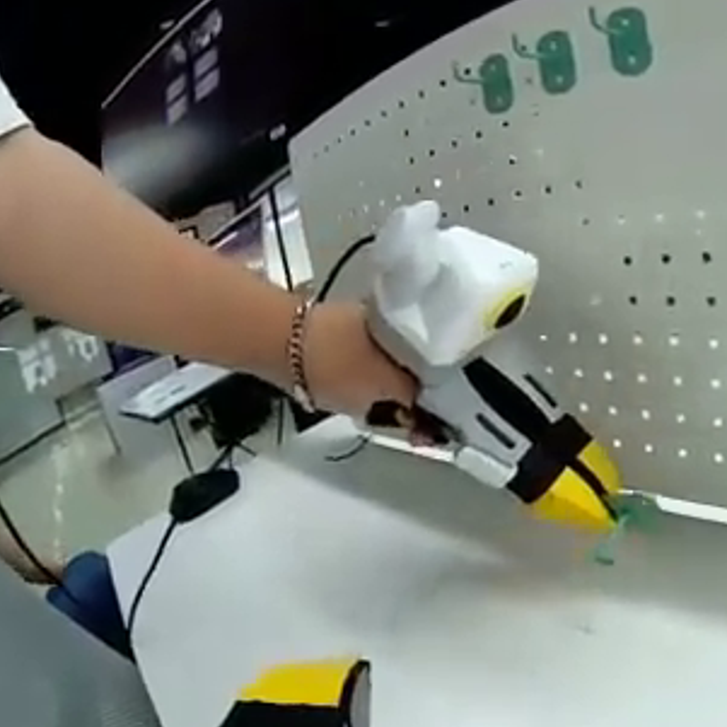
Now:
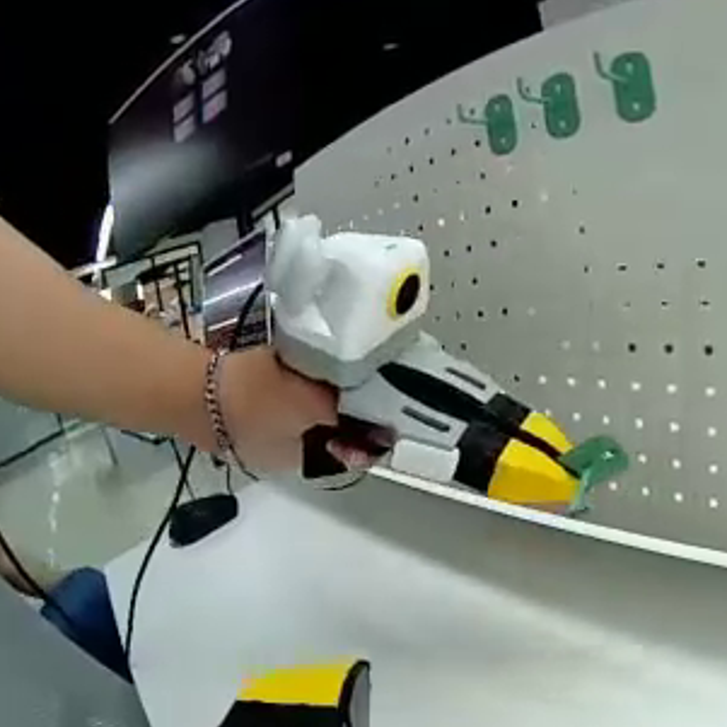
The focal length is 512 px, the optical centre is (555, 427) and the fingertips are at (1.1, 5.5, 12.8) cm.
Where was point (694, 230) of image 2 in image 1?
[693, 179]
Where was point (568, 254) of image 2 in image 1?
[567, 209]
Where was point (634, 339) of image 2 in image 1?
[635, 292]
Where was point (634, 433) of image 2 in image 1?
[636, 388]
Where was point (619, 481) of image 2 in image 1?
[623, 438]
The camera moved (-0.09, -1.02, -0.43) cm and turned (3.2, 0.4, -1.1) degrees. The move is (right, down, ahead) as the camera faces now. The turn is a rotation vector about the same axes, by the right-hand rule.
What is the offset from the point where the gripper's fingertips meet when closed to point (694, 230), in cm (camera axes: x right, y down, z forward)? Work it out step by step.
Match in image 1: (693, 179)
Lens distortion: too large to triangulate
Estimated depth: about 26.7 cm
Right of the camera: about 7.8 cm
Down from the camera: about -11.1 cm
From the fingertips = (right, down, depth) - fingertips = (7.8, -11.1, 26.7) - (1.1, 5.5, 12.8) = (6.7, -16.6, 13.9) cm
Between the fingers? no
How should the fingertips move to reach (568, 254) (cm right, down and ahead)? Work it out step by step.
Match in image 1: (567, 209)
Lens distortion: too large to triangulate
Estimated depth: about 32.1 cm
Right of the camera: about 0.9 cm
Down from the camera: about -11.3 cm
From the fingertips = (right, down, depth) - fingertips = (0.9, -11.3, 32.1) - (1.1, 5.5, 12.8) = (-0.2, -16.8, 19.3) cm
Between the fingers? no
